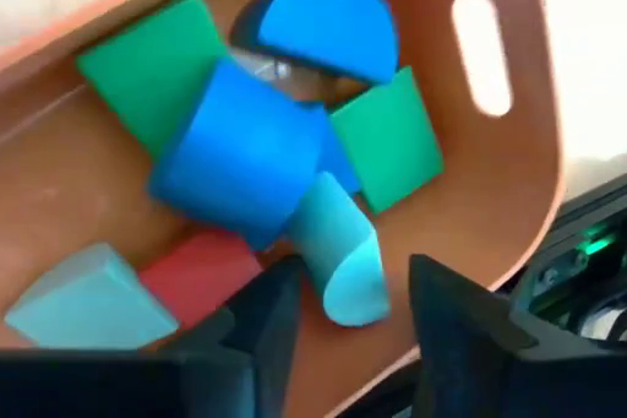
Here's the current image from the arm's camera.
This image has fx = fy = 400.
From the camera's view, does putting your hand on the left side of the green block at pixel (148, 68) and pushing move the green block at pixel (148, 68) toward the blue block at pixel (331, 232)? Yes.
Pushing it away from the image centre, which direction does the green block at pixel (148, 68) go: left or right? Left.
To swap the places of the blue block at pixel (331, 232) and the red block at pixel (195, 277), which way in the image must the blue block at pixel (331, 232) move, right or left? Left.
If a horizontal line swept down the image from its top edge, which would it touch first, the blue block at pixel (331, 232) or the green block at pixel (148, 68)? The green block.
